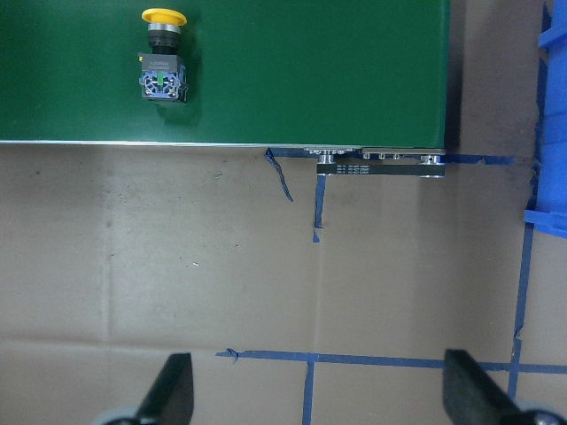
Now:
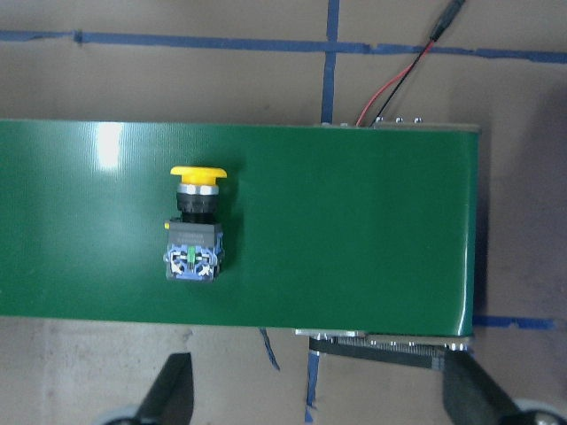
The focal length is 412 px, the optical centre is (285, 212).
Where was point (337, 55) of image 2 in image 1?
out of view
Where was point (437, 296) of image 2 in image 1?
[416, 118]
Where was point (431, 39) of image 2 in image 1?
out of view
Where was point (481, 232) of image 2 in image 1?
[456, 85]
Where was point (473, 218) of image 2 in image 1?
[446, 56]
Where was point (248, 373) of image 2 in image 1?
[267, 204]
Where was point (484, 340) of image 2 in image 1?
[457, 174]
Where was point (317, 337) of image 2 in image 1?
[322, 160]
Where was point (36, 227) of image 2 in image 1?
[101, 69]
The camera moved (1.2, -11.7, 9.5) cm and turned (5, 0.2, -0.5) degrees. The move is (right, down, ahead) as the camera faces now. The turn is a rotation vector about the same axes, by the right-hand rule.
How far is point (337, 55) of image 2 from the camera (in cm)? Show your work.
In image 1: out of view, so can't triangulate
Depth ≈ 37.4 cm
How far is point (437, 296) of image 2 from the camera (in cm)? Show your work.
In image 1: (416, 118)
Lens distortion: small
Without the rotation = (416, 118) rotated by (-5, -0.2, 0.5) degrees = (413, 156)
Shift in y = 156 - 296 = -140 px
Pixels from centre = 156 - 212 = -56 px
Depth = (focal length * move down - pixels from centre * move ahead) / shift = (412 * (-11.7) - (-56) * 9.5) / (-140) = (-4820.4 - (-532)) / (-140) = -4288.4 / (-140) = 30.6 cm
